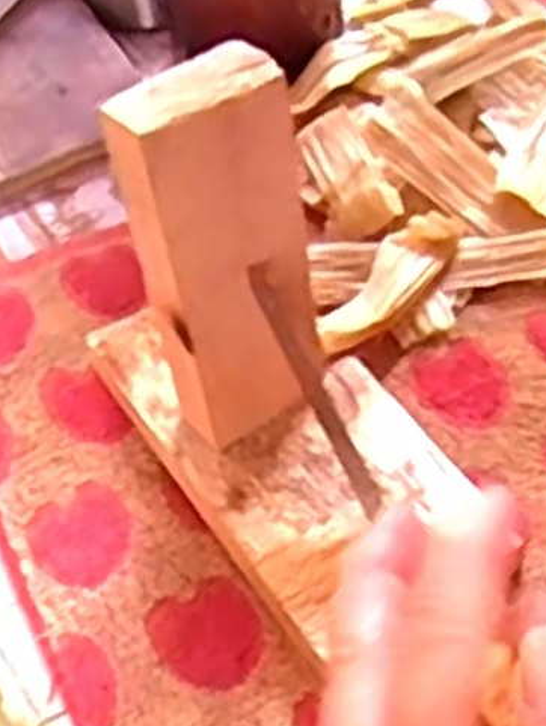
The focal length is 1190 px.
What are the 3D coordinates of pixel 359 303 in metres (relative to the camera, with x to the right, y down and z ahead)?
(0.030, -0.020, 0.413)

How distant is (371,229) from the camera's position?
43.5 centimetres

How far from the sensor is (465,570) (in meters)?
0.234

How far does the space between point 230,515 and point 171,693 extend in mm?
55

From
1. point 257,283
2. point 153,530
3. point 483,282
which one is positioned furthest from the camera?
point 483,282

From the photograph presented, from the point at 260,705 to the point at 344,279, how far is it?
160mm

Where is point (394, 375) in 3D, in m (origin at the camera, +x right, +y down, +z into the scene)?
(0.042, 0.005, 0.409)

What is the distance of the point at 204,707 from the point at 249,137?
16.1 cm

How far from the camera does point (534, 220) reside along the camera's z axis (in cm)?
43.1

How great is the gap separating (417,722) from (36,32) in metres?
0.388

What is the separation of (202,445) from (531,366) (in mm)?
118

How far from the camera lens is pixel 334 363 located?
39.6 cm

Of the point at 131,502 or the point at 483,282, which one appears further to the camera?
the point at 483,282

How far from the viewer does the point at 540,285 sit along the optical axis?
1.387 feet

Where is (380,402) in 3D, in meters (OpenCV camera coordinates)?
(0.035, 0.013, 0.383)

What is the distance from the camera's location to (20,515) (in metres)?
0.386

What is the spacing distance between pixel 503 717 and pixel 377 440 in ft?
0.551

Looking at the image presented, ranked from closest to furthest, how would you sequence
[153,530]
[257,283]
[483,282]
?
[257,283] → [153,530] → [483,282]

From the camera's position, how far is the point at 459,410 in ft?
1.308

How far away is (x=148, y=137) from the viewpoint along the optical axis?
29.1 cm

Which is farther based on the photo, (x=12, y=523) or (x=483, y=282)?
(x=483, y=282)

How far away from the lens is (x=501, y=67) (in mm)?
472

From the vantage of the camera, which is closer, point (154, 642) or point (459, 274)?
point (154, 642)
